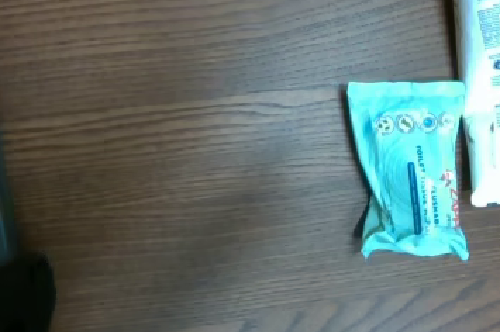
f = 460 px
Which way should I jog the tool to line it up with the teal packet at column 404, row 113, left or right? right
How deep is the teal packet relative to the fingertips, in the gripper's pointing direction (m)? Number only. 0.22
